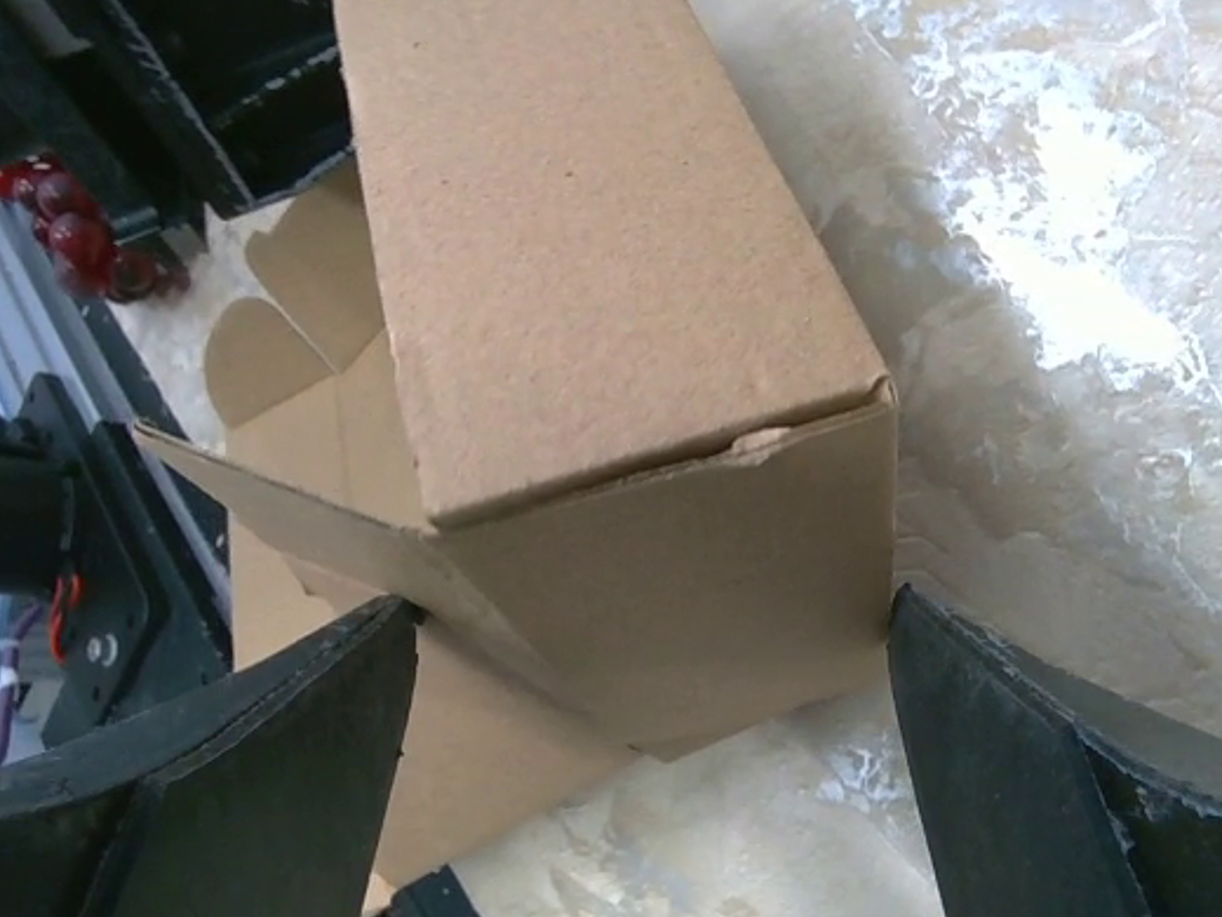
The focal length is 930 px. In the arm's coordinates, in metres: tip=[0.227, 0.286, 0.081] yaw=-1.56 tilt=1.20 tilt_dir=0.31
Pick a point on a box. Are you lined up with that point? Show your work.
Box: at (565, 396)
Spot straight below the gripper: (644, 609)
Error right in the image ≈ 0.030 m, after correcting for the viewing angle (in raw pixels, the point is left of the landing spot)
Error up in the image ≈ 0.016 m
Image right, in the arm's axes = (cos(yaw), sin(yaw)) = (cos(-1.56), sin(-1.56)) = (0.011, -1.000)
Image up, in the arm's axes = (-sin(yaw), cos(yaw)) = (1.000, 0.011)
Move = error right × image right + error up × image up = 0.030 × (0.011, -1.000) + 0.016 × (1.000, 0.011) = (0.016, -0.030) m
New position = tip + move = (0.227, 0.286) + (0.016, -0.030) = (0.243, 0.256) m
Distance to move = √(0.016² + (-0.030)²) = 0.034 m
Lined up (within 0.02 m)? 0.034 ≥ 0.02, so no
